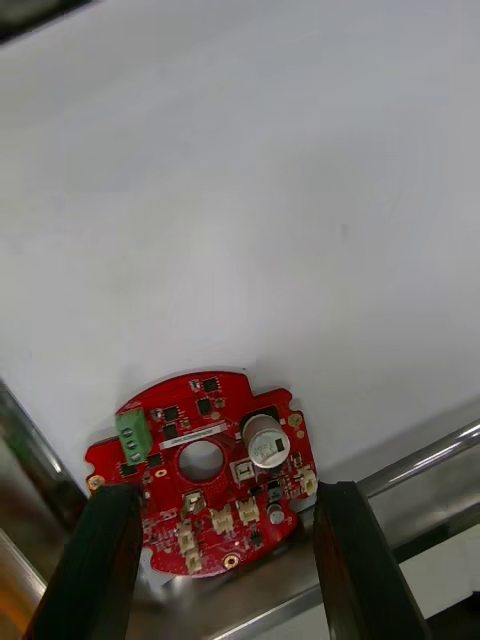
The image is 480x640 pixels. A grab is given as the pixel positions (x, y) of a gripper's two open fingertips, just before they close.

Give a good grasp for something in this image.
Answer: [[218, 454], [305, 413]]

